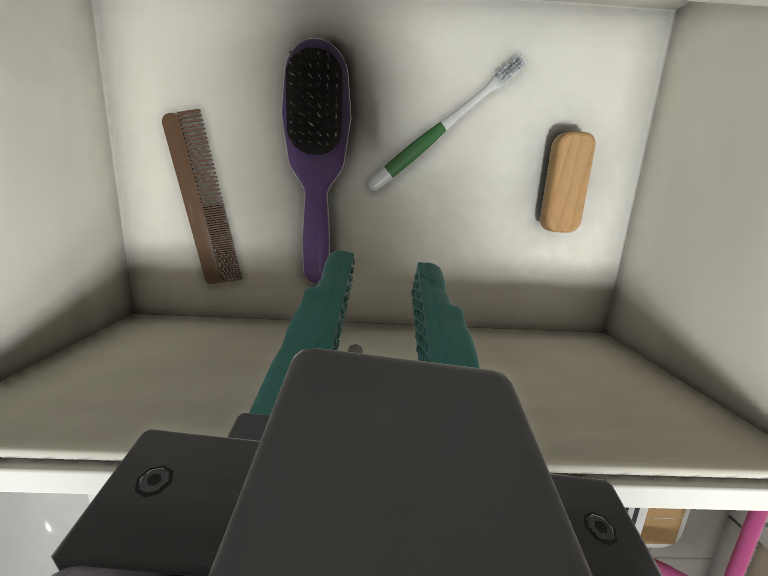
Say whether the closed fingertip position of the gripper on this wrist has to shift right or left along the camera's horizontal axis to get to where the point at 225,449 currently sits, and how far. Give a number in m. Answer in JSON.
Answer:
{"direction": "left", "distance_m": 0.026}

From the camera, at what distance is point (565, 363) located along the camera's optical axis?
1.121ft

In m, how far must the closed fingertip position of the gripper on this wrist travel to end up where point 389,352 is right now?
0.190

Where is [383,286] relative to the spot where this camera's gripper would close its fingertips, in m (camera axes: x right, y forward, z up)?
(-0.001, 0.240, -0.005)

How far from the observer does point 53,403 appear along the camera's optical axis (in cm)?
24.2

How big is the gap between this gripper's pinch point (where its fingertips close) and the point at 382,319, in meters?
0.254

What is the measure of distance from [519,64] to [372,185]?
182 millimetres

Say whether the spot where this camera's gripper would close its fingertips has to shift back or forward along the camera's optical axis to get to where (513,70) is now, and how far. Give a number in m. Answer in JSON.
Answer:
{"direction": "forward", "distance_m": 0.171}

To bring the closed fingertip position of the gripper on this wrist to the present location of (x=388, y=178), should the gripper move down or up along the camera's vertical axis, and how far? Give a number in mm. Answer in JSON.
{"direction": "up", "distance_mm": 105}

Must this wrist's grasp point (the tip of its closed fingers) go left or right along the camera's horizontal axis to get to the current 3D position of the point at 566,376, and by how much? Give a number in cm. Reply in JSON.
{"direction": "right", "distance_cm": 16.0}

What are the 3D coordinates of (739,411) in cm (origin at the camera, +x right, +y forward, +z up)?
(26.4, 26.9, -9.2)

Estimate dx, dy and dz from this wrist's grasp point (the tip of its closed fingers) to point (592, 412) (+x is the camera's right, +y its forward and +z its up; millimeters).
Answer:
(153, 96, -98)

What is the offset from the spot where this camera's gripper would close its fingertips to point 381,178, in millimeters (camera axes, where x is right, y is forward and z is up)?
(-3, 200, 105)

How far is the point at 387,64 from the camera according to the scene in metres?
0.351

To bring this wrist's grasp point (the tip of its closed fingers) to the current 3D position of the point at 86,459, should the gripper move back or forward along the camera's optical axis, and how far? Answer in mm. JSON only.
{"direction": "forward", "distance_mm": 34}

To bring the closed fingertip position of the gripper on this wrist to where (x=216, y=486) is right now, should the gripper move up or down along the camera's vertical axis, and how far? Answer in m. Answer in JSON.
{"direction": "down", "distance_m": 0.036}

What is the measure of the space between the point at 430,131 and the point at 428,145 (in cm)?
1.3

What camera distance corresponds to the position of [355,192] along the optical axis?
0.381 meters

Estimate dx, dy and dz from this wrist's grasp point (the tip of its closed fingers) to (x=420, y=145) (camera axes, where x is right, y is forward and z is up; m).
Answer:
(0.036, 0.192, 0.135)
